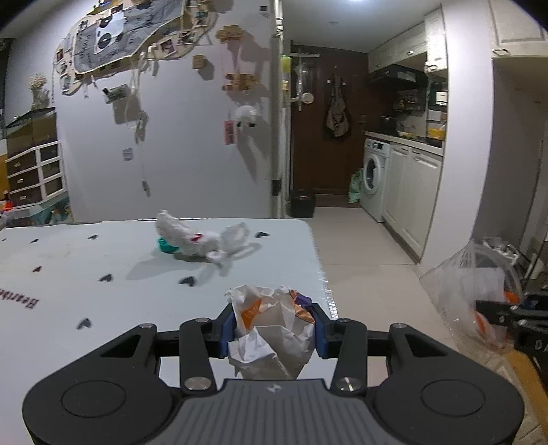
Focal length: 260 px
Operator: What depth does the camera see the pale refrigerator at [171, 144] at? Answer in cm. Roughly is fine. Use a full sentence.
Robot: From the lens, the pale refrigerator at [171, 144] is about 100cm away.
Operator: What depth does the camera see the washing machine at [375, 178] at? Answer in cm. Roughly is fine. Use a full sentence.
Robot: From the lens, the washing machine at [375, 178] is about 247cm away.
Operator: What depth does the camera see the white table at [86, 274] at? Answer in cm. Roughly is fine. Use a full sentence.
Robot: From the lens, the white table at [86, 274] is about 39cm away.
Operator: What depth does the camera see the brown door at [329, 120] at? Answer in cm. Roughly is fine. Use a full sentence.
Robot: From the lens, the brown door at [329, 120] is about 278cm away.
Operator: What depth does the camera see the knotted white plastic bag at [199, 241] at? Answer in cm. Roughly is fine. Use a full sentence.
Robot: From the lens, the knotted white plastic bag at [199, 241] is about 43cm away.
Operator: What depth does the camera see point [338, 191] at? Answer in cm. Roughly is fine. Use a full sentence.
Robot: From the lens, point [338, 191] is about 321cm away.
